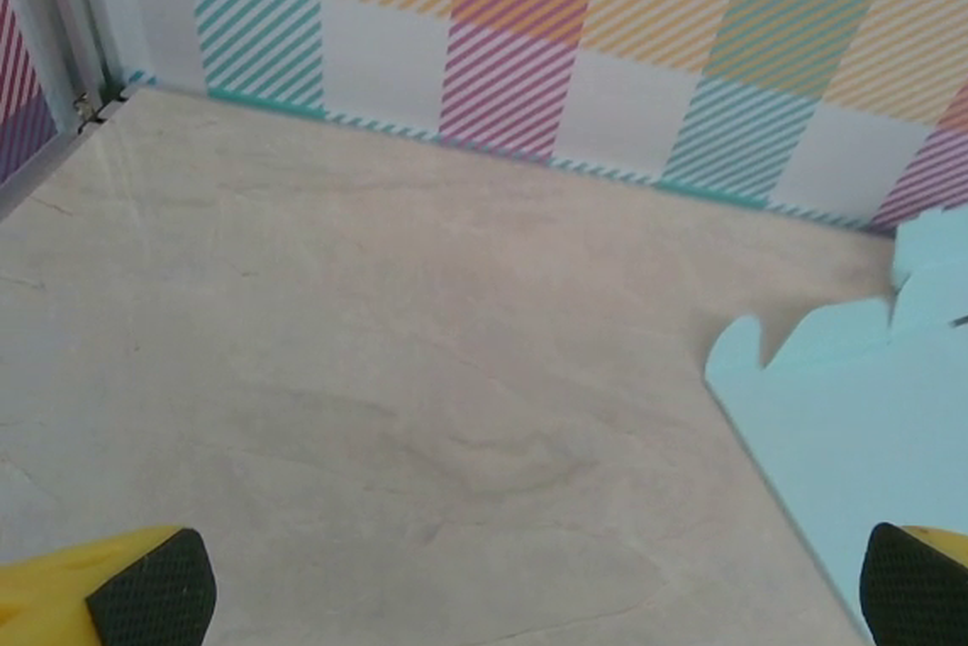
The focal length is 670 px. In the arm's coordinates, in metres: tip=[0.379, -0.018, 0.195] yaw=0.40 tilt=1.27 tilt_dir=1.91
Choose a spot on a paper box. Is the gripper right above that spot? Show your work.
Paper box: pixel (950, 412)
Going straight down, the gripper lands: below the image
Error right in the image ≈ 0.283 m
Error up in the image ≈ 0.196 m
Image right, in the arm's axes = (cos(yaw), sin(yaw)) = (cos(0.40), sin(0.40)) = (0.921, 0.389)
Image up, in the arm's axes = (-sin(yaw), cos(yaw)) = (-0.389, 0.921)
Move = error right × image right + error up × image up = 0.283 × (0.921, 0.389) + 0.196 × (-0.389, 0.921) = (0.184, 0.291) m
Target = tip + move = (0.379, -0.018) + (0.184, 0.291) = (0.563, 0.273) m
Distance to move = √(0.184² + 0.291²) = 0.344 m
Lined up (within 0.02 m)? 0.344 ≥ 0.02, so no
